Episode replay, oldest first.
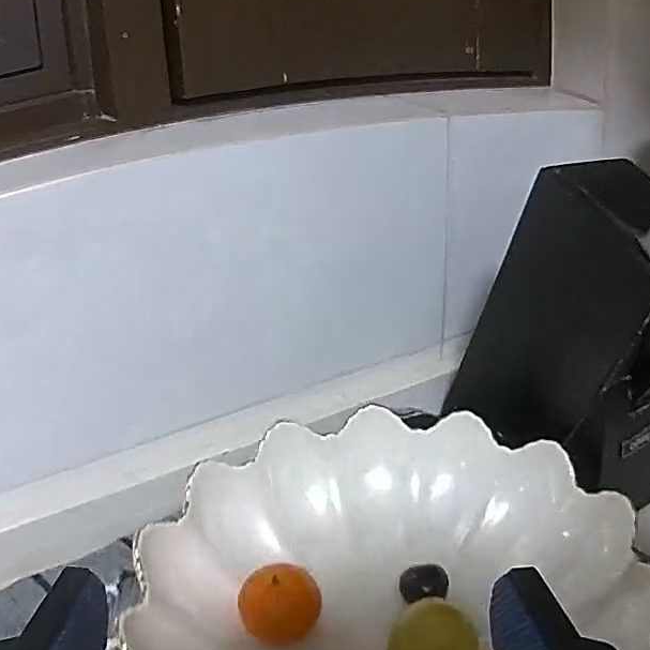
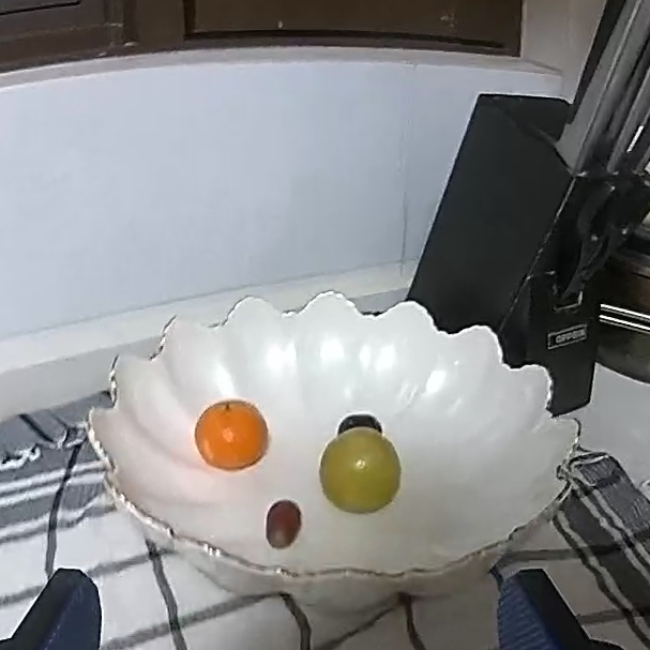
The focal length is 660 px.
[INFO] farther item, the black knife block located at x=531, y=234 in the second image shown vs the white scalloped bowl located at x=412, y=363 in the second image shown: The white scalloped bowl.
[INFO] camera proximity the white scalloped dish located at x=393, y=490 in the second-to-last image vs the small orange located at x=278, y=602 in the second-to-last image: The small orange.
